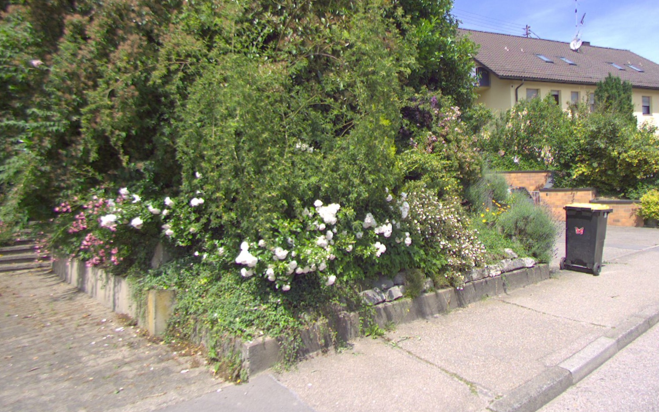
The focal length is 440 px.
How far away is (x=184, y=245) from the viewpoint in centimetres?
465

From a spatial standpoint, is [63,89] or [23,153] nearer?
[63,89]

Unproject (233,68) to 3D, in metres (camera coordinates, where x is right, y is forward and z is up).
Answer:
(-0.71, 3.25, 0.98)

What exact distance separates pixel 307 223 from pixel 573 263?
5.21m

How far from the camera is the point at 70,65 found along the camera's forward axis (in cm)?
407

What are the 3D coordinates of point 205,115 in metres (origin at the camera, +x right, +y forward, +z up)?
(-1.16, 4.15, 0.82)

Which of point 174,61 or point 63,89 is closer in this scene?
point 174,61

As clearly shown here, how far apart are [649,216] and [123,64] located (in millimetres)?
17120

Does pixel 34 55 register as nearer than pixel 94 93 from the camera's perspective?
No

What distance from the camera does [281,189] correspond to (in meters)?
3.51

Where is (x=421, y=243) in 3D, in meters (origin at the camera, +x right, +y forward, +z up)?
(1.04, 4.87, -0.41)

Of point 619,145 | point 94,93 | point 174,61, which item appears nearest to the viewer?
point 94,93

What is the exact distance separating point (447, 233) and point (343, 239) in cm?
160

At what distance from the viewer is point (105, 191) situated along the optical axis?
16.6 feet

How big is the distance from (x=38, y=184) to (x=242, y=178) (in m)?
3.69

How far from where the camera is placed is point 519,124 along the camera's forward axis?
2043cm

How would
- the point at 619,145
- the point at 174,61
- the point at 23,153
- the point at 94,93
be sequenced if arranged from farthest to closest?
the point at 619,145 > the point at 23,153 > the point at 174,61 > the point at 94,93

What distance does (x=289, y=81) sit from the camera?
4870 mm

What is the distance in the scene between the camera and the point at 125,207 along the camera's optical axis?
14.1ft

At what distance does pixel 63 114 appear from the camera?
3.90m

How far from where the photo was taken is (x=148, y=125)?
4.35m

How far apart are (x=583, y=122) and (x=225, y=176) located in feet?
57.9

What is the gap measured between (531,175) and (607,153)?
386 cm
